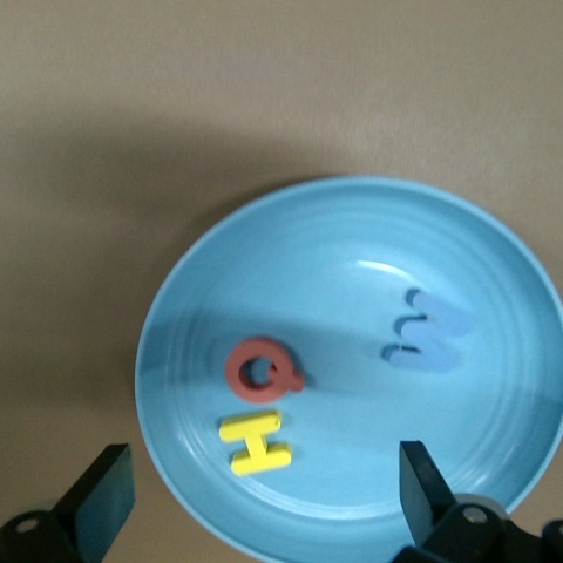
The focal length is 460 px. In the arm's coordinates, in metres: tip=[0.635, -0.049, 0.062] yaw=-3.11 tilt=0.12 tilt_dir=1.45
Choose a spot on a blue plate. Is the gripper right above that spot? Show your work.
Blue plate: pixel (494, 400)
Going straight down, the gripper lands at: (275, 382)
Offset right in the image ≈ 0.108 m
Offset up in the image ≈ -0.014 m
Image right, in the arm's axes = (cos(yaw), sin(yaw)) = (cos(-3.11), sin(-3.11)) = (-1.000, -0.032)
Image up, in the arm's axes = (-sin(yaw), cos(yaw)) = (0.032, -1.000)
Move = offset right × image right + offset up × image up = 0.108 × (-1.000, -0.032) + (-0.014) × (0.032, -1.000) = (-0.108, 0.011) m
New position = tip + move = (0.635, -0.049) + (-0.108, 0.011) = (0.527, -0.038) m
Distance to move = √((-0.108)² + 0.011²) = 0.109 m
Lined up (within 0.02 m)? 0.109 ≥ 0.02, so no
